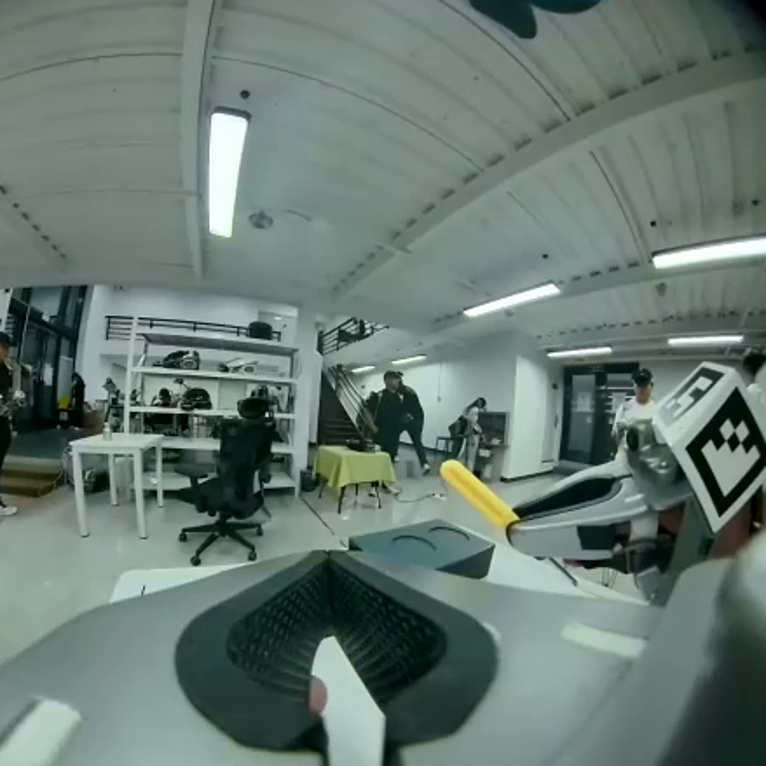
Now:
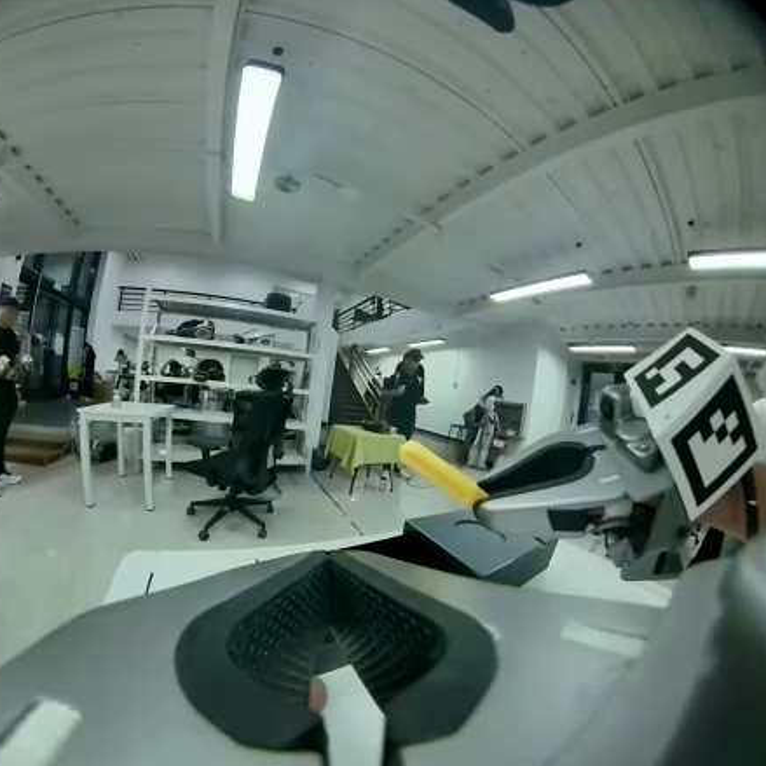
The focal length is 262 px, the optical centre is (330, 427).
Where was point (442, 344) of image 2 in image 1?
[424, 359]
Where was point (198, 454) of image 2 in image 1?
[187, 482]
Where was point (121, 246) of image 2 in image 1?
[107, 280]
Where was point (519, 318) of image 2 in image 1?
[495, 329]
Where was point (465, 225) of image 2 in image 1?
[433, 247]
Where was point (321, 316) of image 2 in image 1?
[304, 341]
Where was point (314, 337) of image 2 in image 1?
[297, 362]
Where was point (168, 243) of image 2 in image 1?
[152, 276]
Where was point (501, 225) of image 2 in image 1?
[468, 245]
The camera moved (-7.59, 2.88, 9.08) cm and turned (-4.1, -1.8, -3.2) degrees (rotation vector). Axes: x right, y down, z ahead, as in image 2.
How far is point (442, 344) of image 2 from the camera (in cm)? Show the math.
Match in image 1: (424, 359)
Lens distortion: small
Corrected for the turn = (424, 359) rotated by (4.1, 1.8, 3.2) degrees = (440, 343)
Disparity in x = 440 - 442 = -2 px, too small to triangulate
Depth ≈ 562.9 cm
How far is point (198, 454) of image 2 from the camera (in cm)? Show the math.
Match in image 1: (187, 482)
Lens distortion: too large to triangulate
Depth ≈ 266.1 cm
